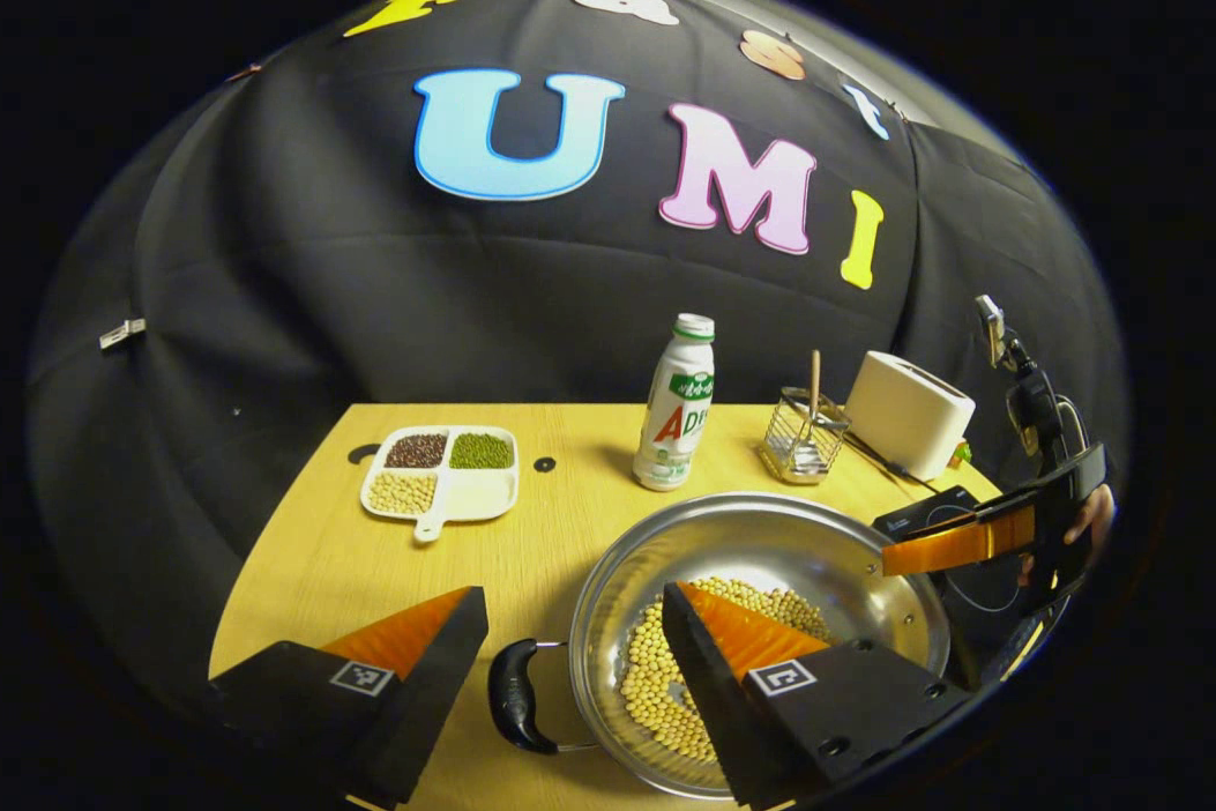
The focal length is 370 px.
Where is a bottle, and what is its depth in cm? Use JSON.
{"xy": [680, 394], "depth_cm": 32.7}
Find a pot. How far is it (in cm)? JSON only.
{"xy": [773, 541], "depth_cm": 26.6}
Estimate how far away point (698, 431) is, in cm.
35.3
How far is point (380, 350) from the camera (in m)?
0.481
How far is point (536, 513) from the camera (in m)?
0.339
